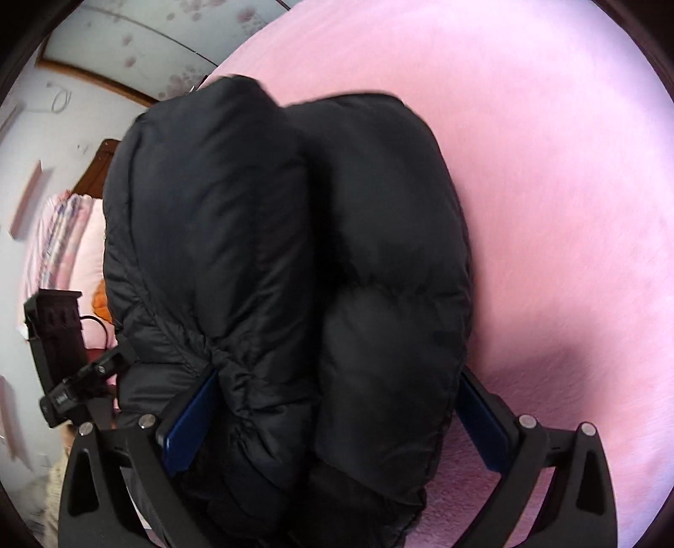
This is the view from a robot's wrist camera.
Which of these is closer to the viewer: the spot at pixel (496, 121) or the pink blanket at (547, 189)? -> The pink blanket at (547, 189)
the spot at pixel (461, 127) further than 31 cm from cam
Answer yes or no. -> No
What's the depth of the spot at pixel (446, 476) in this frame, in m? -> 0.114 m
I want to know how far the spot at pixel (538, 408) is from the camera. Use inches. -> 3.8 in
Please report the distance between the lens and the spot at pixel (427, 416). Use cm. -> 8.7 cm
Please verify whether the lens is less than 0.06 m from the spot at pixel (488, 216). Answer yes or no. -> No
